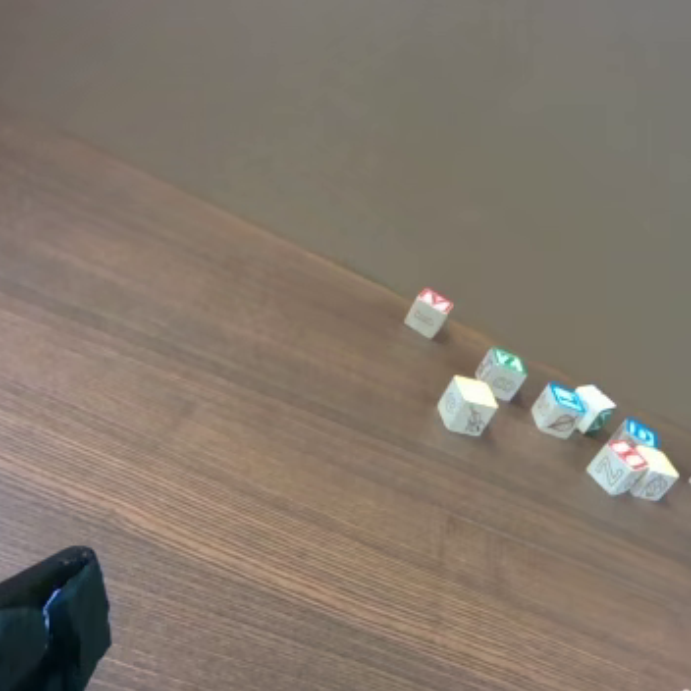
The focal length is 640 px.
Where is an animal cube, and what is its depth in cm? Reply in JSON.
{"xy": [468, 403], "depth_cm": 45.8}
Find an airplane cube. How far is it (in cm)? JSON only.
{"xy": [560, 409], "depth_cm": 52.2}
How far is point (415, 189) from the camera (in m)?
0.586
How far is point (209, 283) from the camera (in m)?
0.479
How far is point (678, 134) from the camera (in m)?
0.547
